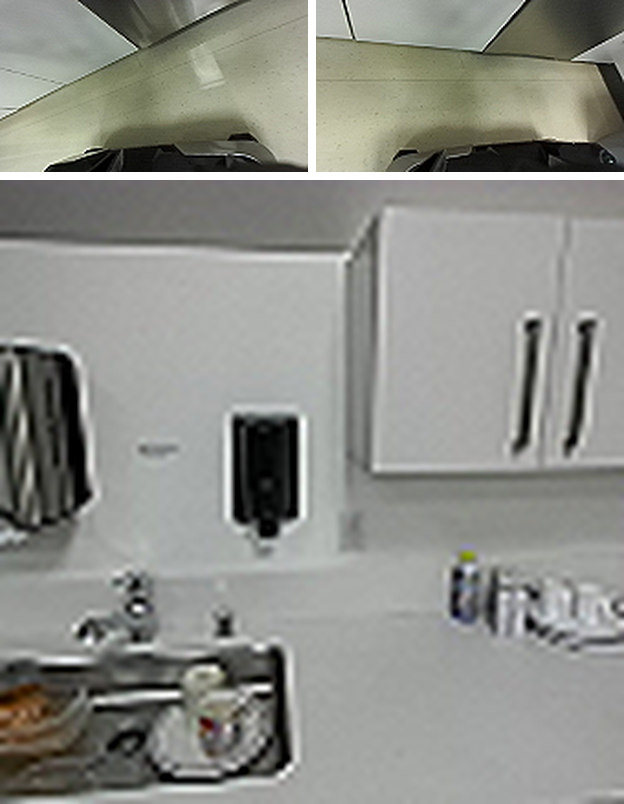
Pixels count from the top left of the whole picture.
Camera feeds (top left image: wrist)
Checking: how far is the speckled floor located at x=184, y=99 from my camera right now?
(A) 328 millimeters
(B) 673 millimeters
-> B
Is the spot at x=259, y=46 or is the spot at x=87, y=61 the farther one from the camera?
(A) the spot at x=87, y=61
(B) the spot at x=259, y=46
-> A
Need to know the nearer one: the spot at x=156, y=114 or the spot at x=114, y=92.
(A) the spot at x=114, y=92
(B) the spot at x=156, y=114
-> B
